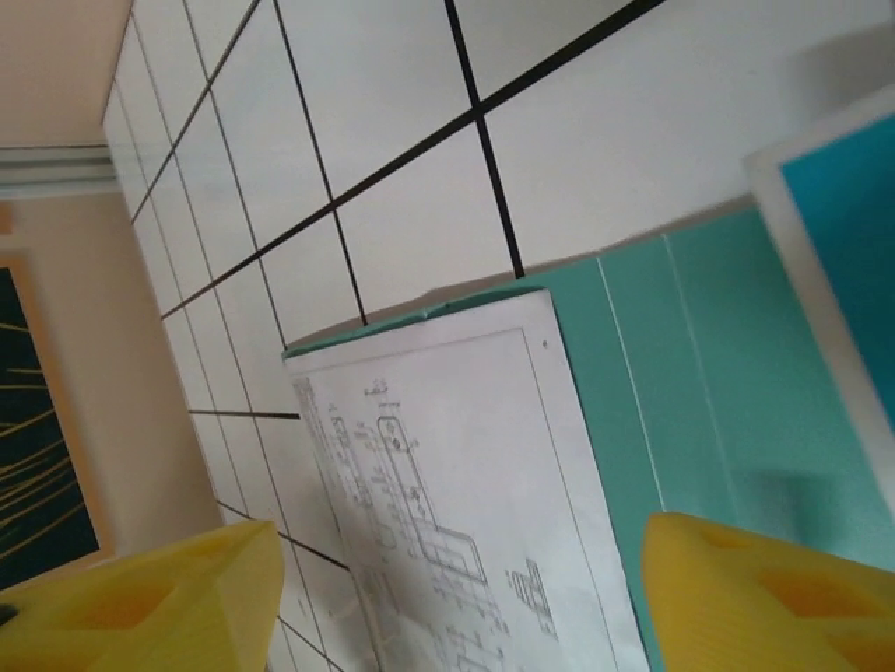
If the folder seen at column 657, row 380 and the file seen at column 462, row 520 were lined up directly in front of the lens without changing how far each is from it, which would stay fully visible, the folder seen at column 657, row 380 or the file seen at column 462, row 520? Answer in JSON.

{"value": "the folder"}

If the file seen at column 462, row 520 rolls and bumps the folder seen at column 657, row 380, does the folder seen at column 657, row 380 get pushed right or left as the camera sees it? Answer in JSON.

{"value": "right"}

If the arm drove the camera straight at either of the file seen at column 462, row 520 or the folder seen at column 657, row 380 at the same speed, which would leave less time to stop before impact? Answer in JSON.

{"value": "the folder"}

To tap the folder seen at column 657, row 380 on the edge farthest from the gripper, which edge should the gripper aim for, left or right as seen by the camera? Answer in JSON.

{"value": "right"}

